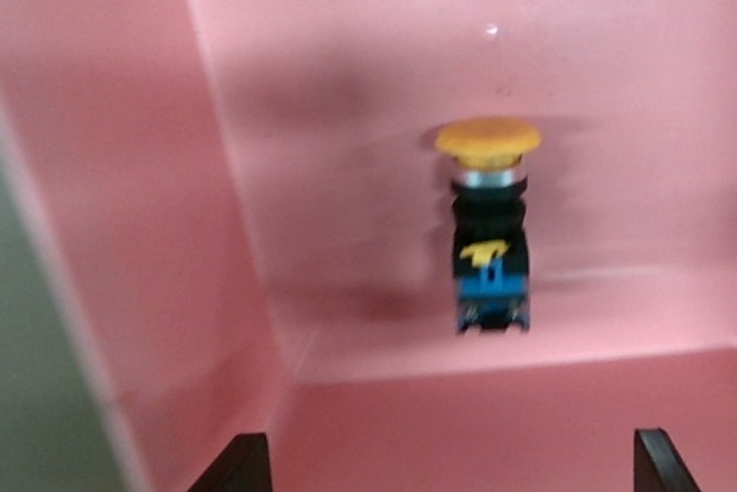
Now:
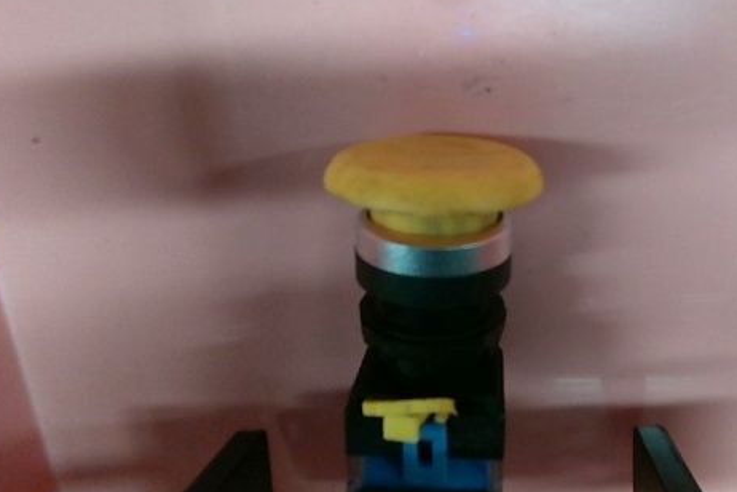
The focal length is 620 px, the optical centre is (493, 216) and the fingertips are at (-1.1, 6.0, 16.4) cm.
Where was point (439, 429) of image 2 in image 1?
[498, 260]
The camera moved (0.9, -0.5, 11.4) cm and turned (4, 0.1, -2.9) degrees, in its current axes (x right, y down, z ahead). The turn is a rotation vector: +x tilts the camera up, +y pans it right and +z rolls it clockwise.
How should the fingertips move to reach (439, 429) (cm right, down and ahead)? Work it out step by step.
Match in image 1: (498, 260)
Lens distortion: small
Corrected for the turn = (498, 260) rotated by (-4, -0.1, 2.9) degrees = (494, 304)
Disparity in y = 304 - 429 = -125 px
Pixels from centre = 304 - 216 = 88 px
Depth = (focal length · move down - pixels from centre · move ahead) / disparity = (620 · (-0.5) - 88 · 11.4) / (-125) = (-310 - 1003.2) / (-125) = -1313.2 / (-125) = 10.5 cm
Right of the camera = (x - centre x) · depth / focal length = (439 - 493) · 10.5 / 620 = -0.9 cm
Down from the camera = (y - centre y) · depth / focal length = (429 - 216) · 10.5 / 620 = 3.6 cm
From the fingertips = (right, down, depth) - fingertips = (-0.9, 3.6, 10.5) - (-1.1, 6.0, 16.4) = (0.2, -2.4, -5.9) cm
Would the fingertips close on that exact spot? no
